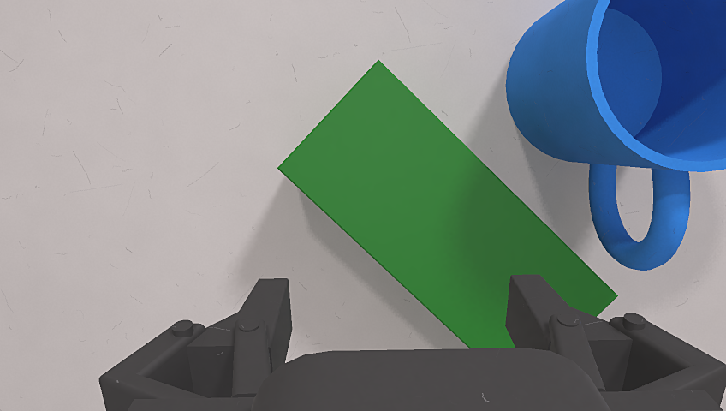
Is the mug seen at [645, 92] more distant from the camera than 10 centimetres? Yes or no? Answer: Yes
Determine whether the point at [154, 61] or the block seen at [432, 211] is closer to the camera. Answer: The block seen at [432, 211]
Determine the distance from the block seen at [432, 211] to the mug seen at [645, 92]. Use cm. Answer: 11.0 centimetres
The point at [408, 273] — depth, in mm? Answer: 187 millimetres
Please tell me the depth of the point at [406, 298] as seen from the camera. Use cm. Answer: 22.7 centimetres
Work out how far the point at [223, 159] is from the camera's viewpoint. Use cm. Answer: 21.9 centimetres
